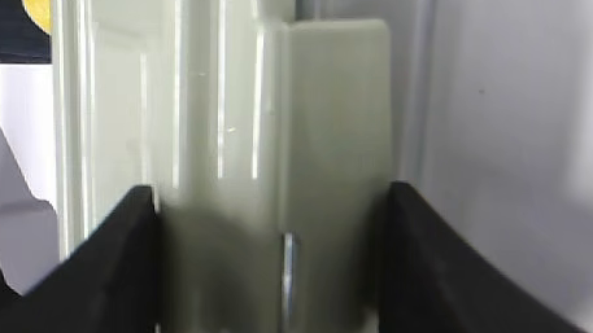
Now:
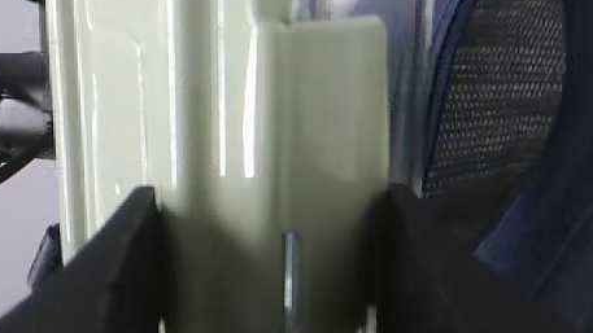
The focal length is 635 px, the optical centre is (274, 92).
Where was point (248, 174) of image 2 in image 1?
moved
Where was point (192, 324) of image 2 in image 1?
moved
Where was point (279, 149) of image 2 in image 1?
moved
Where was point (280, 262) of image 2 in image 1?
moved
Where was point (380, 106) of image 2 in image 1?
moved
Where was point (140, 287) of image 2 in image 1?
on the gripper
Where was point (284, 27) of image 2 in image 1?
moved
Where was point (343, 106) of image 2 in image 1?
moved
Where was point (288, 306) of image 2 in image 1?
moved
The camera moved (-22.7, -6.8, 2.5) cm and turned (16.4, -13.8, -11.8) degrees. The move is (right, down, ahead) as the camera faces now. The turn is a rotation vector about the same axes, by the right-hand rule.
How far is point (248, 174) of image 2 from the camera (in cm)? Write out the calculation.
Match in image 1: it moved, so can't triangulate
Depth by eye ~ 9.1 cm
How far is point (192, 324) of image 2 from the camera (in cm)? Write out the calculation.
Match in image 1: it moved, so can't triangulate
Depth by eye ~ 10.4 cm
